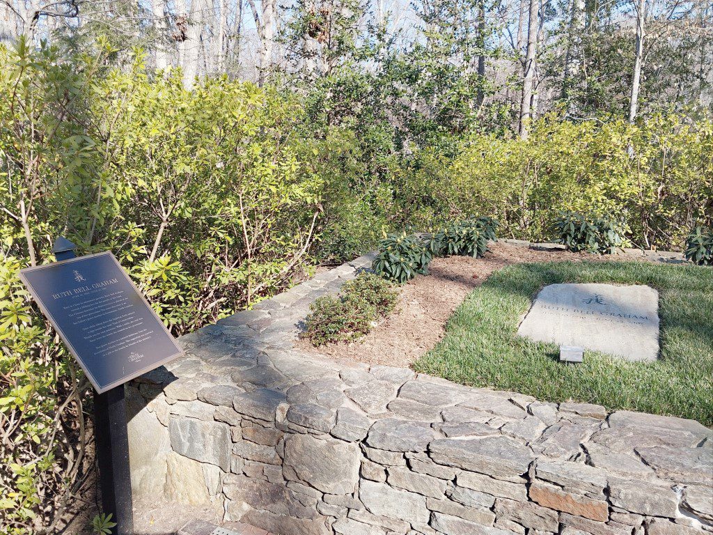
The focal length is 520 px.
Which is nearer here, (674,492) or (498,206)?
(674,492)

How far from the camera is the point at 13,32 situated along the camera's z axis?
998 cm

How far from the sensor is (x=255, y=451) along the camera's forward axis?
3119 millimetres

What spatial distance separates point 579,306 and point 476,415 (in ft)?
6.50

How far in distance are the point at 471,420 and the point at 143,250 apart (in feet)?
7.88

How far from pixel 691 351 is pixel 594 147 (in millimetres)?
4129

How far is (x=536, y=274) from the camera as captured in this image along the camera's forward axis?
201 inches

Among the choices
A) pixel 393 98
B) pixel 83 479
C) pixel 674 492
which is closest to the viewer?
pixel 674 492

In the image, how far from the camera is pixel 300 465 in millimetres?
2986

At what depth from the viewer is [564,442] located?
8.37ft

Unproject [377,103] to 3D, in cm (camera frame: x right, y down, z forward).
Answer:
(37, -297, 934)

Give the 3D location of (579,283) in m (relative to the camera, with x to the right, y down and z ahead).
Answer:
(2.10, 0.15, 4.84)

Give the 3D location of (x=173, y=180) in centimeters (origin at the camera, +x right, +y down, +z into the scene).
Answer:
(-142, -67, 400)

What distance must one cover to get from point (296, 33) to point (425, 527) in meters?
9.05

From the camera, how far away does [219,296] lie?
519cm

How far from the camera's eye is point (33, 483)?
270 centimetres

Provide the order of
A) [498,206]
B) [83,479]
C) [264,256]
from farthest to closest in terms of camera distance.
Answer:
[498,206], [264,256], [83,479]

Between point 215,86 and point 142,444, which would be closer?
point 142,444

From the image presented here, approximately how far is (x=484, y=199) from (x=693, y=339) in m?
4.04

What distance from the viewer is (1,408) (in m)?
2.48

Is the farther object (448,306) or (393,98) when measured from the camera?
(393,98)

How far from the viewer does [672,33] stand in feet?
47.8

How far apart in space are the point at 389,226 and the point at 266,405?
16.1ft
